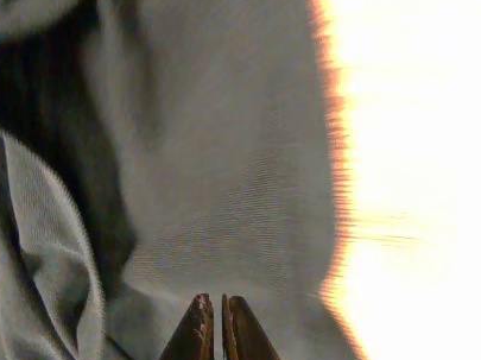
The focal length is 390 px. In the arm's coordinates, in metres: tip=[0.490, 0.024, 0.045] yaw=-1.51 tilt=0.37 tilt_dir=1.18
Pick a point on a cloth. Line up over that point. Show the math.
Cloth: at (204, 137)
Going straight down, the gripper lands at: (271, 232)
Offset right in the image ≈ -0.026 m
Offset up in the image ≈ 0.033 m
Image right, in the arm's axes = (cos(yaw), sin(yaw)) = (cos(-1.51), sin(-1.51)) = (0.061, -0.998)
Image up, in the arm's axes = (-sin(yaw), cos(yaw)) = (0.998, 0.061)
Move = offset right × image right + offset up × image up = -0.026 × (0.061, -0.998) + 0.033 × (0.998, 0.061) = (0.031, 0.028) m
New position = tip + move = (0.490, 0.024) + (0.031, 0.028) = (0.521, 0.052) m
Length of the move = √(0.031² + 0.028²) = 0.042 m
Lined up before the move (within 0.02 m)? 0.042 ≥ 0.02, so no
